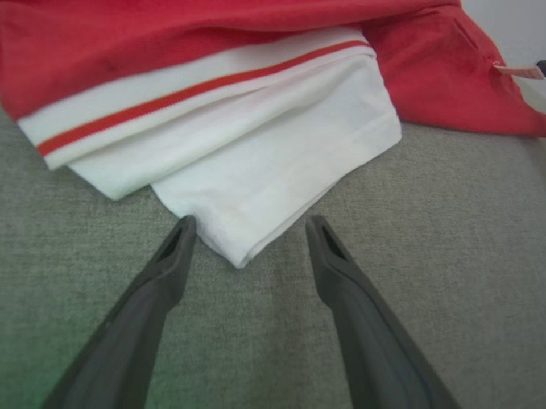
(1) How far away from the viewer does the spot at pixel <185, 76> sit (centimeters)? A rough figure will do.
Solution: I'd say 9 cm.
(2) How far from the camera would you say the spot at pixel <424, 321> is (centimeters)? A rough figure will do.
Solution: About 12 cm from the camera.
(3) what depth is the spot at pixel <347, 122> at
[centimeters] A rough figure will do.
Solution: Somewhere near 14 cm.
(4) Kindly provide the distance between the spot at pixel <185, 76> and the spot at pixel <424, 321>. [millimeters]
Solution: That's roughly 135 mm.
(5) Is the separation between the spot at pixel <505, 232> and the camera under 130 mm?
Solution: No.
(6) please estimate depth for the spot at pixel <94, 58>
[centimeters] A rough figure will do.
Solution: Estimated at 7 cm.
